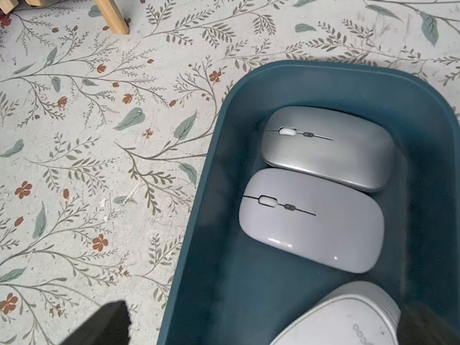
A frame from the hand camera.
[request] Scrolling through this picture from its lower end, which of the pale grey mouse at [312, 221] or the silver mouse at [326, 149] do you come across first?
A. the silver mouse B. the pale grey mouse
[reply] B.
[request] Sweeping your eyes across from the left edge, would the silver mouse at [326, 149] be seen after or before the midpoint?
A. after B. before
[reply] A.
